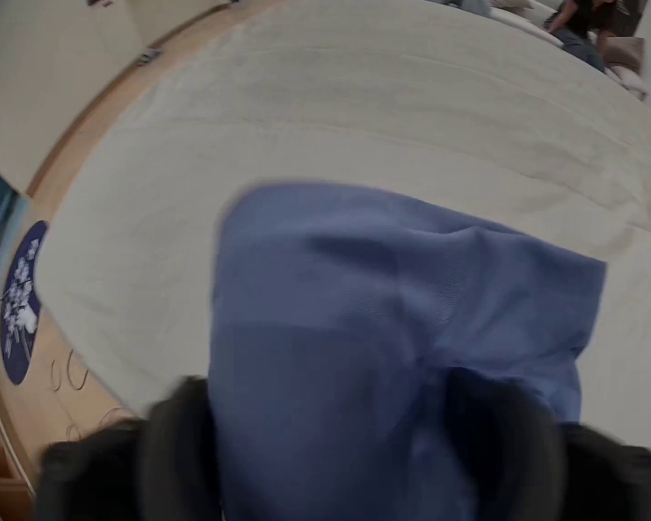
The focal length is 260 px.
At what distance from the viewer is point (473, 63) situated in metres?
0.308

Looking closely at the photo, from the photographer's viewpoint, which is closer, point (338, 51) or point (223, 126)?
point (223, 126)

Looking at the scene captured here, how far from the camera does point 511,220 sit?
0.646 feet

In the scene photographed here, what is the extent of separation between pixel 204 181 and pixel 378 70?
0.284m

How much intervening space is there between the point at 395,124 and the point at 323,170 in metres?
0.103

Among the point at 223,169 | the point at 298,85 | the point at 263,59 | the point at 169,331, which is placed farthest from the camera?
the point at 263,59

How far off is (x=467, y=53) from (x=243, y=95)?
0.407 metres

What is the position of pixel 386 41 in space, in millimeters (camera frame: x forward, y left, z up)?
(350, -101, 404)

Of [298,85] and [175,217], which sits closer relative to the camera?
[175,217]

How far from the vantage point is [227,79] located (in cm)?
34.4

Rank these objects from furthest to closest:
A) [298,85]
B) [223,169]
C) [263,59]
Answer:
[263,59] → [298,85] → [223,169]

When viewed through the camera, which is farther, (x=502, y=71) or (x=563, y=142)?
(x=502, y=71)

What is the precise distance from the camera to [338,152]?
0.807 feet

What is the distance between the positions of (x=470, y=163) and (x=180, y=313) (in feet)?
1.062

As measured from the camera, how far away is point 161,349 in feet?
0.689

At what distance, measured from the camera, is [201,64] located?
1.313 ft

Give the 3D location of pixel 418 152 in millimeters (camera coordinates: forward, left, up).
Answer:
(235, -93, 110)

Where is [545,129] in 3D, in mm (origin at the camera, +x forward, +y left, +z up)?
(237, -302, 185)

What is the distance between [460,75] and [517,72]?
0.158 metres

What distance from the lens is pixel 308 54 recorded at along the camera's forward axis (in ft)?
1.136

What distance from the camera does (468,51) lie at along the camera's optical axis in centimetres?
32.7

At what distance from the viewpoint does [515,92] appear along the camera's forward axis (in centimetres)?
27.1

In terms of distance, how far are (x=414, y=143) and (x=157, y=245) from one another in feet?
0.963
